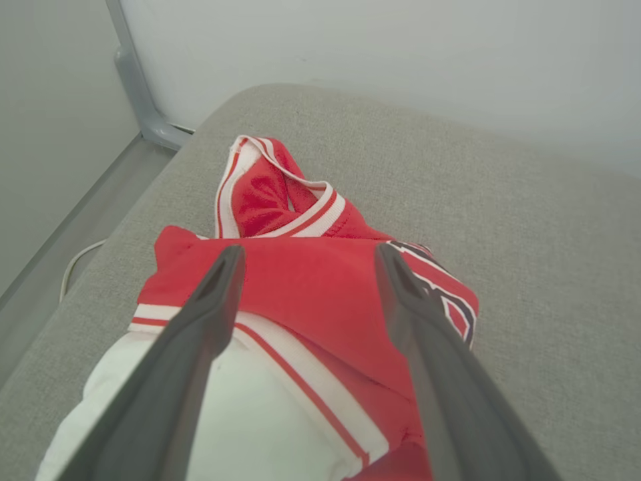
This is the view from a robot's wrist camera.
**Question:** Quick sanity check: the spot at (365, 53) more than 30 centimeters out from the camera? (Y/N)
**Answer:** Y

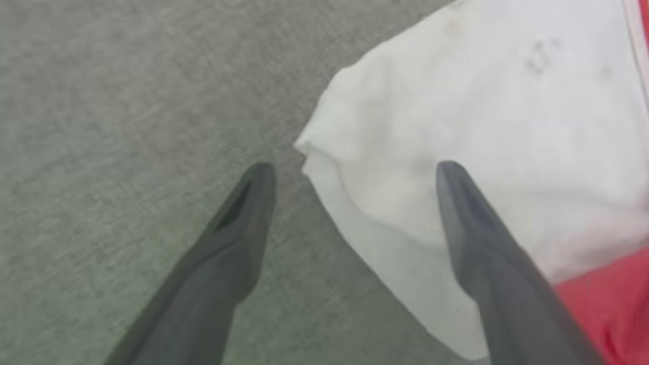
**Question:** Quick sanity check: the spot at (116, 203) more than 5.9 centimeters out from the camera? (Y/N)
**Answer:** Y

